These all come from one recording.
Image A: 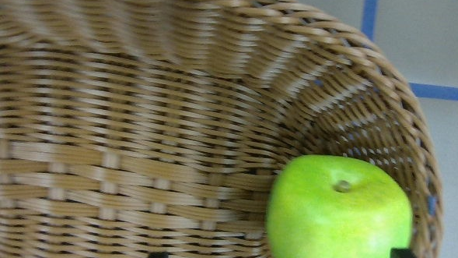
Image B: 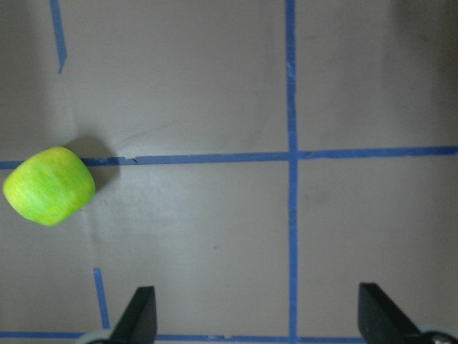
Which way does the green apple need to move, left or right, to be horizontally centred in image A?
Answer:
Left
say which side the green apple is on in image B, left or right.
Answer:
Left
